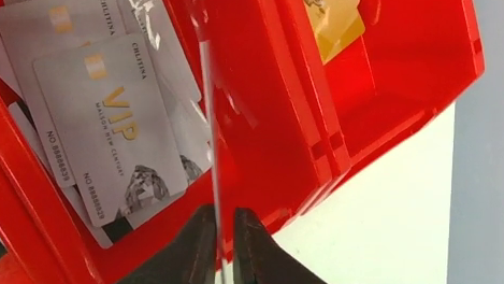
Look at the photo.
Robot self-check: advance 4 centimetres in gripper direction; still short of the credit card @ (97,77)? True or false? true
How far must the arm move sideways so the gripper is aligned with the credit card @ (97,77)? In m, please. left 0.061 metres
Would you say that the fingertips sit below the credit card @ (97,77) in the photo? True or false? true
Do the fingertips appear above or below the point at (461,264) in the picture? above
